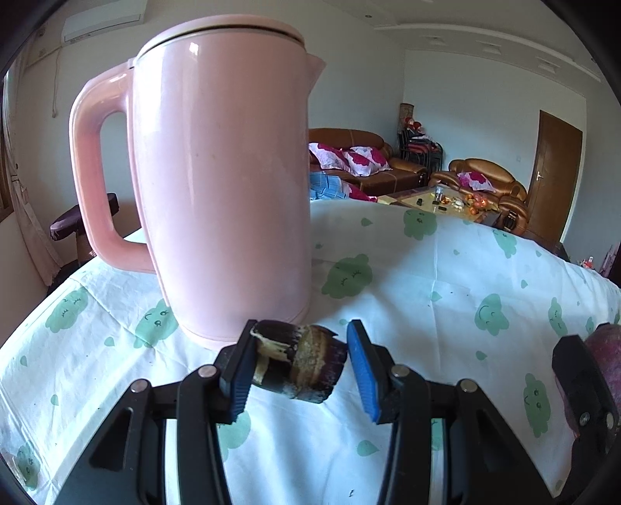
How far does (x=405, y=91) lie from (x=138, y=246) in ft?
16.374

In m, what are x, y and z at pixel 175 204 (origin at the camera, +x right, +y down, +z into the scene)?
(-0.075, -0.036, 0.122)

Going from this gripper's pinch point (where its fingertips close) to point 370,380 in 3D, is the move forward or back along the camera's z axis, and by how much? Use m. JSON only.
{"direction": "back", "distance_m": 0.056}

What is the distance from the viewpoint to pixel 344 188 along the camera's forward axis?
141.4 centimetres

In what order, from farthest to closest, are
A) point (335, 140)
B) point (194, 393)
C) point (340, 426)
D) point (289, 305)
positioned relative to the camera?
1. point (335, 140)
2. point (289, 305)
3. point (340, 426)
4. point (194, 393)

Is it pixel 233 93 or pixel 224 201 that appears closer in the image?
pixel 233 93

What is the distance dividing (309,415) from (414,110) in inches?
191.07

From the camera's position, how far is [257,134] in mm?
115

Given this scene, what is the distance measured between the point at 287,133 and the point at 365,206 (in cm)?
18.0

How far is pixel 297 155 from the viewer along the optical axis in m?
0.146

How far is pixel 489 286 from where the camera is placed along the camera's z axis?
0.224 metres

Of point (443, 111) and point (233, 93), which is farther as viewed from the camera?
point (443, 111)

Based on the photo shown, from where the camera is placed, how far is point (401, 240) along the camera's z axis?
25.5cm

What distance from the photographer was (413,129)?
3.279 metres

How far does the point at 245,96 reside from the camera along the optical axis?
9.8 cm

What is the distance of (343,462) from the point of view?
0.343ft

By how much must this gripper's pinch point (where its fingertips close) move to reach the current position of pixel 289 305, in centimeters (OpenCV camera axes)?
(-1.1, -0.3, 5.5)

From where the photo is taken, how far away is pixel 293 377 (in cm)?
9.7

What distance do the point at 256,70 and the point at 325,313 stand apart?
0.641 feet

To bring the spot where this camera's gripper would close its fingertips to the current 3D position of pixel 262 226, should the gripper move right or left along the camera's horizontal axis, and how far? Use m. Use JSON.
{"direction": "left", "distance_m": 0.025}

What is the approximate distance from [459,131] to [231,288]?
4494 millimetres

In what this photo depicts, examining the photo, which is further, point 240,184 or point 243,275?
point 243,275

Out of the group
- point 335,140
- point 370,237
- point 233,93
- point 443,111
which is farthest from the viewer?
point 443,111

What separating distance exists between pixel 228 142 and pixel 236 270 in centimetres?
8.0

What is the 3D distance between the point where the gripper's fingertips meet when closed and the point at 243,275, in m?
0.054

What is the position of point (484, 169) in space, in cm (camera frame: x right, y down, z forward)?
(274.0, -145.4, 260.5)

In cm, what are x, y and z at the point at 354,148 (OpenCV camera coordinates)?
(62.2, -144.3, 261.7)
